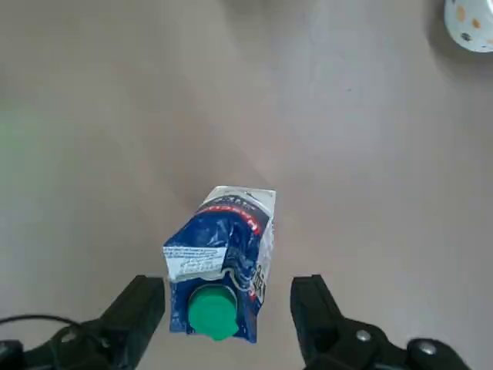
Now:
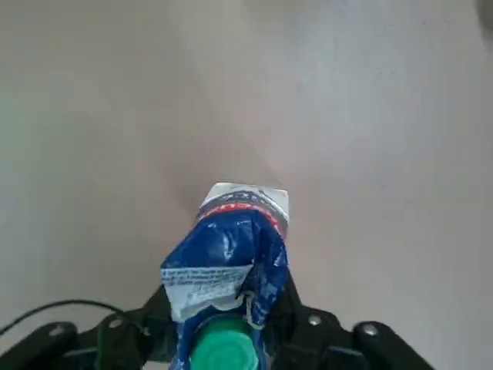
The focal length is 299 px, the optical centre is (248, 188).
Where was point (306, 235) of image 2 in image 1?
[292, 229]
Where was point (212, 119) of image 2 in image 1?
[209, 134]
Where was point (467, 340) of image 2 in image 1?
[432, 314]
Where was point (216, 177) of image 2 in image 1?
[214, 183]
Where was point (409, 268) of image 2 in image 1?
[381, 255]
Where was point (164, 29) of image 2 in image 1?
[166, 60]
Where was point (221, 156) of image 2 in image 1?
[218, 164]
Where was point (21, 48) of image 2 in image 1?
[48, 80]
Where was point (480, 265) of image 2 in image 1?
[440, 250]
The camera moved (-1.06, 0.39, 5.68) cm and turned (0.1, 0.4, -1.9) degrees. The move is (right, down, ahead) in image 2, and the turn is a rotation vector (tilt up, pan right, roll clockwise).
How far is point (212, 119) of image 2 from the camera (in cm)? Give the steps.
Same point in image 1: (209, 134)
Lens distortion: small
Corrected for the turn = (209, 134) rotated by (-0.1, -0.4, 1.9) degrees = (209, 133)
Shift in y = 133 − 119 = 14 px
Pixels from centre = 133 − 188 = -55 px
Depth = (focal length × move down − pixels from centre × move ahead) / shift = (299 × 0.39 − (-55) × 5.68) / 14 = (116.61 − (-312.4)) / 14 = 429.01 / 14 = 30.6 cm
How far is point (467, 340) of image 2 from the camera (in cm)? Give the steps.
Same point in image 1: (432, 314)
Lens distortion: small
Corrected for the turn = (432, 314) rotated by (-0.1, -0.4, 1.9) degrees = (425, 320)
Shift in x = 425 − 467 = -42 px
Pixels from centre = 425 − 248 = 177 px
Depth = (focal length × move right − pixels from centre × move ahead) / shift = (299 × (-1.06) − 177 × 5.68) / (-42) = (-316.94 − 1005.36) / (-42) = -1322.3 / (-42) = 31.5 cm
